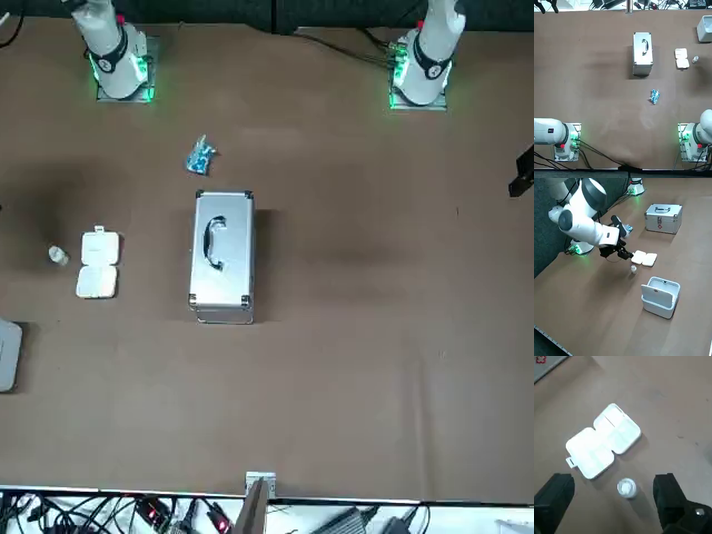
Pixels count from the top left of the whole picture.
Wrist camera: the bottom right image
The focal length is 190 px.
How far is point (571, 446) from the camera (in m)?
0.43
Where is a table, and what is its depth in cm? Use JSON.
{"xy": [688, 372], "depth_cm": 46.0}
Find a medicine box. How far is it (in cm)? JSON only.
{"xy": [602, 440], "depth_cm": 42.9}
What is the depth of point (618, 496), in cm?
38.4
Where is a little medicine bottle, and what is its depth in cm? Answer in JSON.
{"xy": [626, 487], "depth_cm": 33.7}
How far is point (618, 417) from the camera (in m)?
0.44
